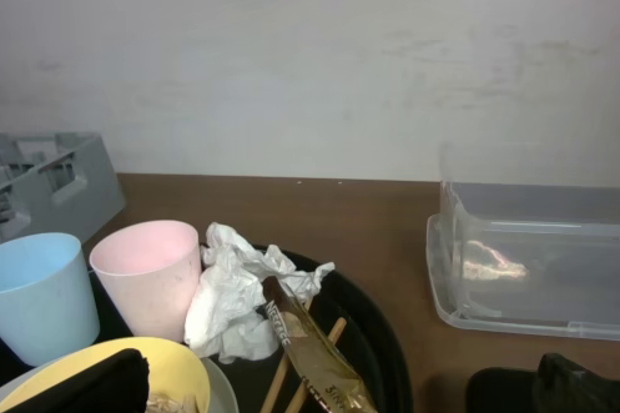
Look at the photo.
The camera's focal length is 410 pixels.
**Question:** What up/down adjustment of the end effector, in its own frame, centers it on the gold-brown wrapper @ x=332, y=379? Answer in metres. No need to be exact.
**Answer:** Down by 0.13m.

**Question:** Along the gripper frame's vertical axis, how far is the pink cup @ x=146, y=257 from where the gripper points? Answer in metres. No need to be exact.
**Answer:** Down by 0.09m.

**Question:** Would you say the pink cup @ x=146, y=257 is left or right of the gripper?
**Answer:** Left.

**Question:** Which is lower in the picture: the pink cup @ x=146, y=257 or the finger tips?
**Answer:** The finger tips.

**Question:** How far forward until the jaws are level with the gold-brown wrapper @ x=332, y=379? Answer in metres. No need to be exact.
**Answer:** 0.13m.

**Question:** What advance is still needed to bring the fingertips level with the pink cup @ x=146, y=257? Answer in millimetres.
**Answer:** 220mm.

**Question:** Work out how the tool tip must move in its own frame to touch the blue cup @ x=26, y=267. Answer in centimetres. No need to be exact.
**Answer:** Left by 25cm, down by 9cm, forward by 20cm.

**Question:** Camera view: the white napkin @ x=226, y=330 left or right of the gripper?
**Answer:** Left.

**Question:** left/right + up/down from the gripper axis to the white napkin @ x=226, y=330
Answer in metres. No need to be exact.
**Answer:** Left by 0.09m, down by 0.13m.

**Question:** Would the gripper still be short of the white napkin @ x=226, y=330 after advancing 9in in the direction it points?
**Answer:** Nope.

